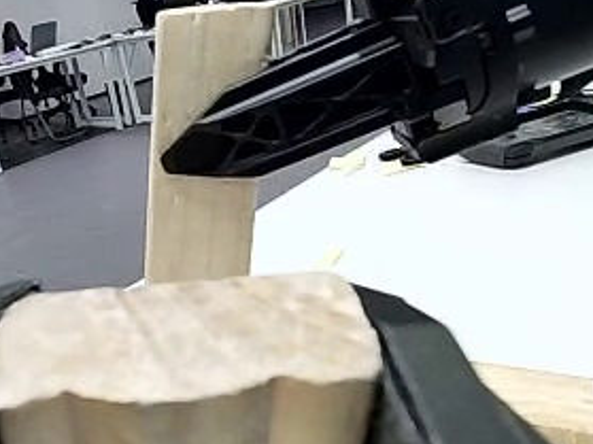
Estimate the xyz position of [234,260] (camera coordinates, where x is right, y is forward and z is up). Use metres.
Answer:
(-0.022, 0.227, -0.014)

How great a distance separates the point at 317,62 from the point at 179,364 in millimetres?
151

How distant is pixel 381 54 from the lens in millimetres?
194

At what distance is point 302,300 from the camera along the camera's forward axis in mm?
74

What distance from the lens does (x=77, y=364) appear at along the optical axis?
0.062m

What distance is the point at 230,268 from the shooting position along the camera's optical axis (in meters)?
0.228

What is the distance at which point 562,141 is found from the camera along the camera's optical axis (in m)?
0.820

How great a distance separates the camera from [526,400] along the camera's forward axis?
13.88 inches

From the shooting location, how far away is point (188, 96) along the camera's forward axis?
201 millimetres

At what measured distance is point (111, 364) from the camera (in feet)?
0.204

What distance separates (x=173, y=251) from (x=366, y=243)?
0.449m

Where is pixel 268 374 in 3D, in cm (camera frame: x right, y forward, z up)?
(-0.3, 6.2, -1.5)

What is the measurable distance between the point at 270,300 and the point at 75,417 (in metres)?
0.026

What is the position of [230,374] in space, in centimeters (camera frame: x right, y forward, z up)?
(-0.7, 6.2, -1.5)

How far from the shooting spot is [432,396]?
0.062m
